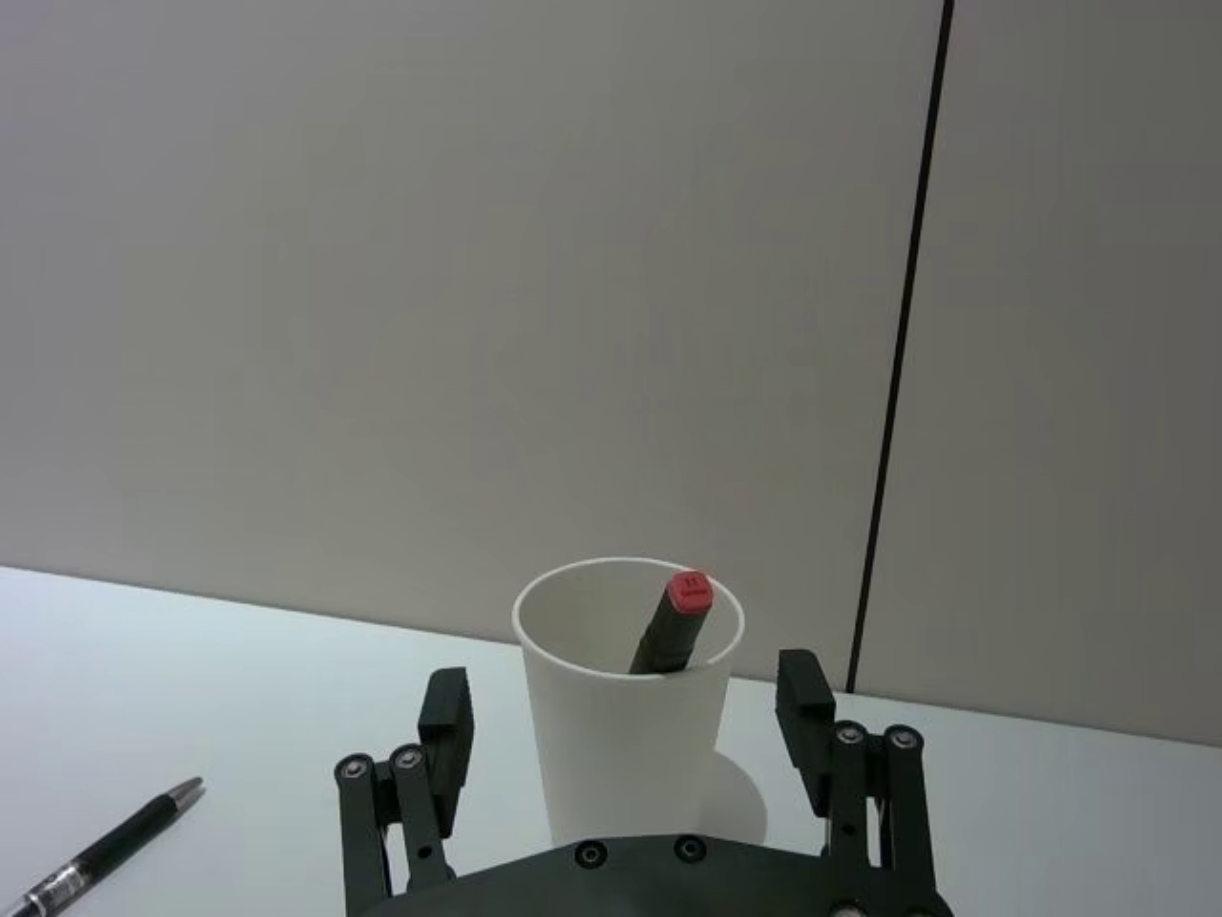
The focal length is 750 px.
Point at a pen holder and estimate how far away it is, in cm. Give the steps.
Position in the image: (621, 736)
Edge pixels: (531, 707), (726, 685)
Span in the image = √((726 - 531)² + (707 - 685)²) = 196 px
True span ≈ 7.2 cm
Distance = focal length · true span / span in the image = 750 · 7.2 / 196 = 27.6 cm
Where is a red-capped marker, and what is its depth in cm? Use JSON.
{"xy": [673, 621], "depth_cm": 23.4}
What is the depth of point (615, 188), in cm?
35.9
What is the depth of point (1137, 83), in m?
0.292
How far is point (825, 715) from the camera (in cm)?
14.8
